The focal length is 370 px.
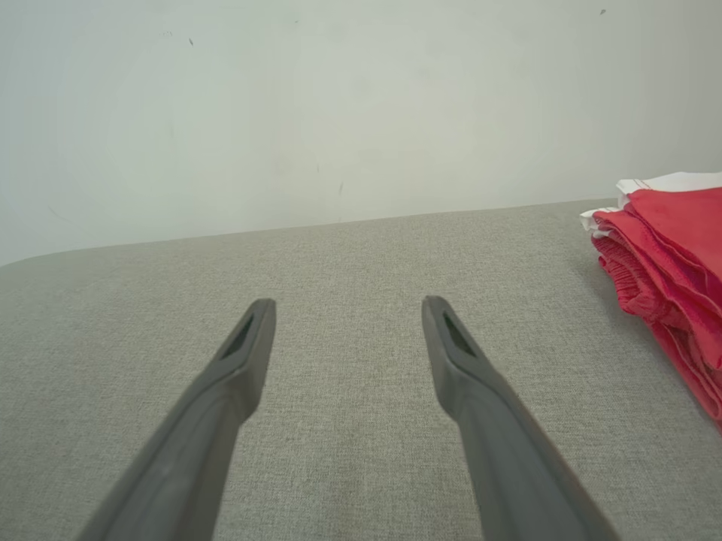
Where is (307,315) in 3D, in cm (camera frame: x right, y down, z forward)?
(-4.2, 3.5, 29.1)

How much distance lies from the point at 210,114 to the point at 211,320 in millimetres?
439

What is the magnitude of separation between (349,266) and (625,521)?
264 mm

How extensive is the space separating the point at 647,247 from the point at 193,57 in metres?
0.631

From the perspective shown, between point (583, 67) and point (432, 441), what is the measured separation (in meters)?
0.565

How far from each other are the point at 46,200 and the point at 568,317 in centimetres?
90.4

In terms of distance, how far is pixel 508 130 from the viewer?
1.876 ft

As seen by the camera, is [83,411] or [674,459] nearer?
[674,459]

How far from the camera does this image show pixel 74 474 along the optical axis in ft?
0.669

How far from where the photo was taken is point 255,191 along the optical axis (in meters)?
0.664

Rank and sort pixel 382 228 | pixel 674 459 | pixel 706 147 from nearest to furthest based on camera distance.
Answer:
pixel 674 459 < pixel 382 228 < pixel 706 147

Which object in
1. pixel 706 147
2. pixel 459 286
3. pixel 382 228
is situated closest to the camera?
pixel 459 286

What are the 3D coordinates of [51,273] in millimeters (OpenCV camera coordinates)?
(-394, 3, 464)

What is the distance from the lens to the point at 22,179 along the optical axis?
2.301 ft

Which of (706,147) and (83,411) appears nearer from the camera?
(83,411)

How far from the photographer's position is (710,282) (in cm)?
18.6

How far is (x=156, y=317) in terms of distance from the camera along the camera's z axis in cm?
31.8

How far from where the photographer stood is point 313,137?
61.0 cm

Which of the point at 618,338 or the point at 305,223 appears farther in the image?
the point at 305,223

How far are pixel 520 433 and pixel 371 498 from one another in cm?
13.6

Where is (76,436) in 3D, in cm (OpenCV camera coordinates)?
(-18.2, 10.6, 22.5)

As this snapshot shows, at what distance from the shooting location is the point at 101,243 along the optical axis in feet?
2.457

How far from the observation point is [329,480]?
182 millimetres
